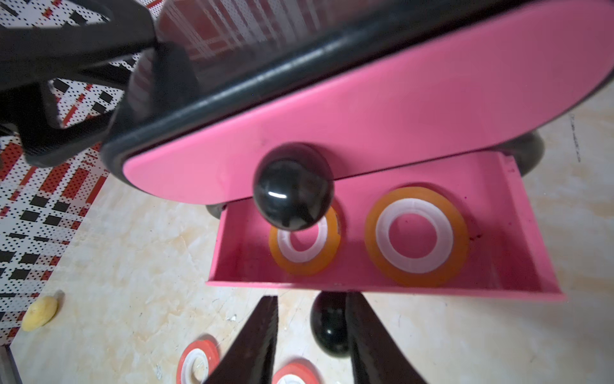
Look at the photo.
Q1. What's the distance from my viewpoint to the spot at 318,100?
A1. Depth: 0.07 meters.

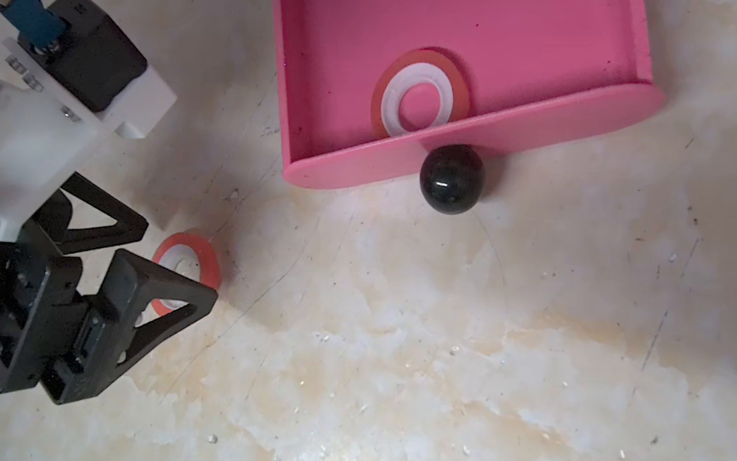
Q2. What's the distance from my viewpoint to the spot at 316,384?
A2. Depth: 0.27 meters.

